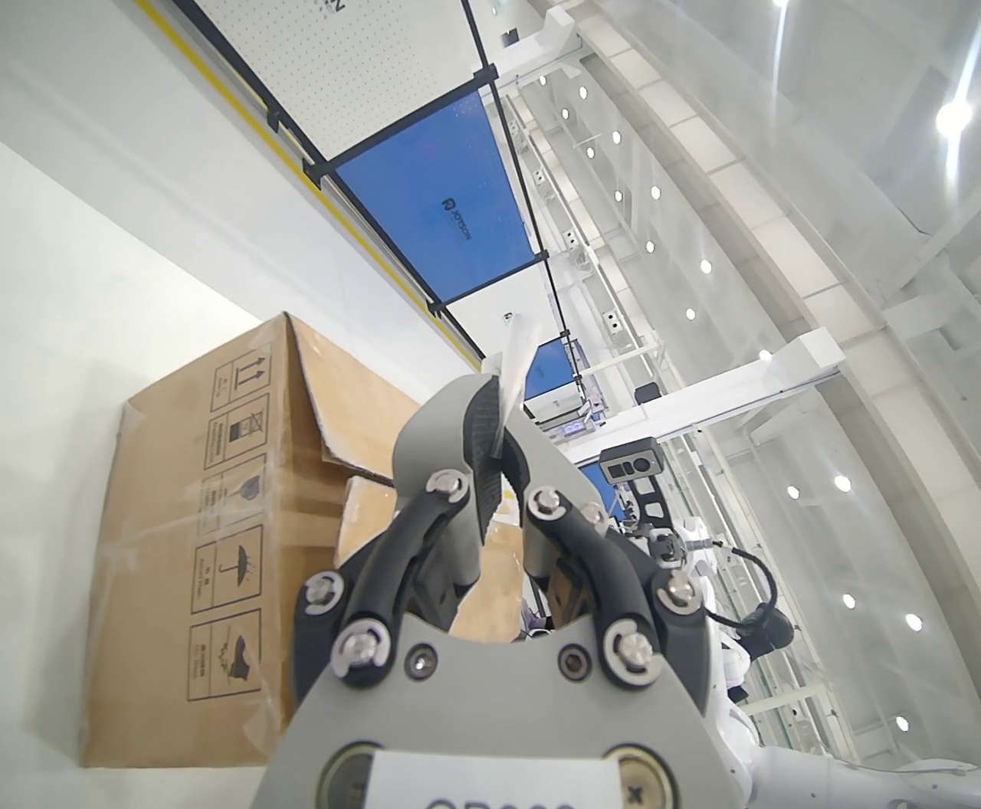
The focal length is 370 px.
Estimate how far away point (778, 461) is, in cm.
832.8
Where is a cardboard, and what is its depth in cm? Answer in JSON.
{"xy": [254, 462], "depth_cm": 19.4}
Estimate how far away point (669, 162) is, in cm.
863.1
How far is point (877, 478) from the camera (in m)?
6.41
